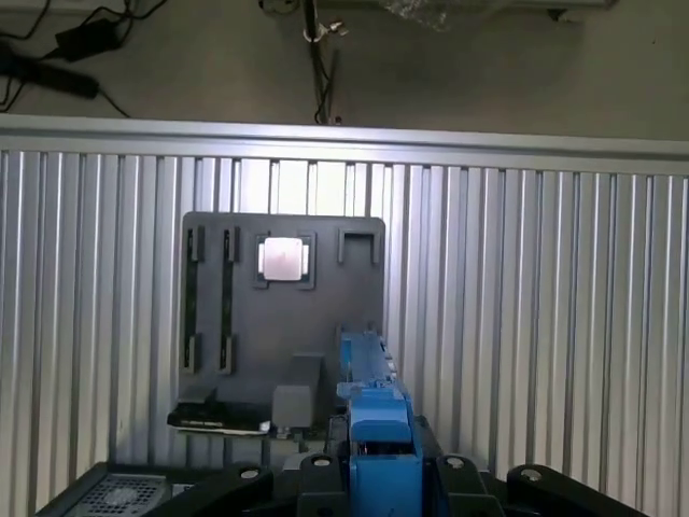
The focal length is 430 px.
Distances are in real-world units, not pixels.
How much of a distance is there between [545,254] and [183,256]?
1.197 feet

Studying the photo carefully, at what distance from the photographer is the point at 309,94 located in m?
1.294

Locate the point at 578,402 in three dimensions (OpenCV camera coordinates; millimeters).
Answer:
(246, 145, 439)

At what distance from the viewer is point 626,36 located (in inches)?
52.22

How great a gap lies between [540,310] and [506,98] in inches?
42.38

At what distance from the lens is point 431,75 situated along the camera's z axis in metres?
1.303

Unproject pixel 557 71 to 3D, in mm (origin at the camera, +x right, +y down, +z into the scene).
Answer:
(670, -602, 1316)

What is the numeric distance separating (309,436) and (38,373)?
299mm

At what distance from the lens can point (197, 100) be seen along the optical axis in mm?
1284

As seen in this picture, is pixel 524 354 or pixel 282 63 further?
pixel 282 63

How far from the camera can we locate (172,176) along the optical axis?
0.435 meters

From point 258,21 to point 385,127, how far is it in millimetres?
512

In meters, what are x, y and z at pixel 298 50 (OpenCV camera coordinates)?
(-0.138, -0.655, 1.294)

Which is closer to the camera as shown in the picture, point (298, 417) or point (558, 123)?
point (298, 417)

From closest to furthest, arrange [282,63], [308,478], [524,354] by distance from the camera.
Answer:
1. [308,478]
2. [524,354]
3. [282,63]

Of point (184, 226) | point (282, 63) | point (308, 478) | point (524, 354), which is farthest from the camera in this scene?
point (282, 63)

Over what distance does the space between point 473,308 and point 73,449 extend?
1.432 feet

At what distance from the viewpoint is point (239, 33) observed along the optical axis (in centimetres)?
129.2

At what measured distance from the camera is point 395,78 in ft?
4.263

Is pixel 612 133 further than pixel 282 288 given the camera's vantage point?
Yes

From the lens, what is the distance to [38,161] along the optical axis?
0.432 meters

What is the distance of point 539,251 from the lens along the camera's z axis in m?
0.443
